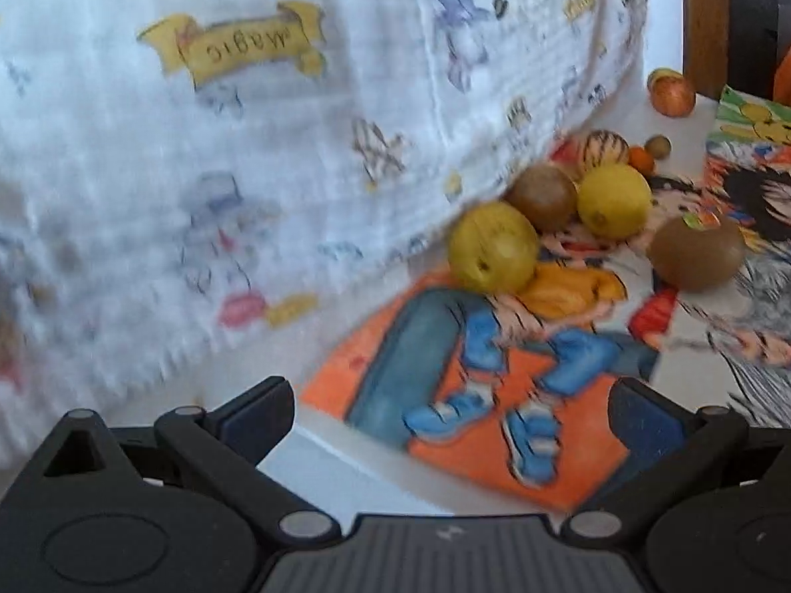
**Question:** In image pixels, stepping by dx = x of the brown kiwi minus x of the yellow-green fruit at <492, 247> moves you which way, left or right?
**Answer:** Right.

**Question:** From the camera's angle, does the brown kiwi head right if it's pushed at the yellow-green fruit at <492, 247>?
**Answer:** No.

